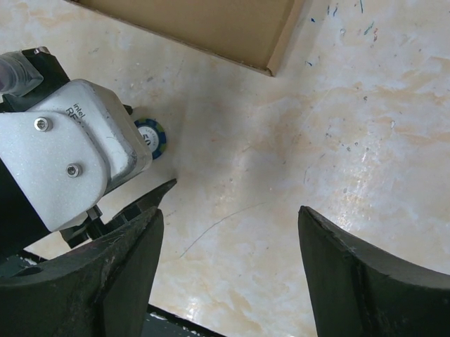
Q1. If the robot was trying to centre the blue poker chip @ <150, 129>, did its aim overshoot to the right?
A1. yes

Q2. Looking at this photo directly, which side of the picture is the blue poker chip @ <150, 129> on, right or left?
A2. left

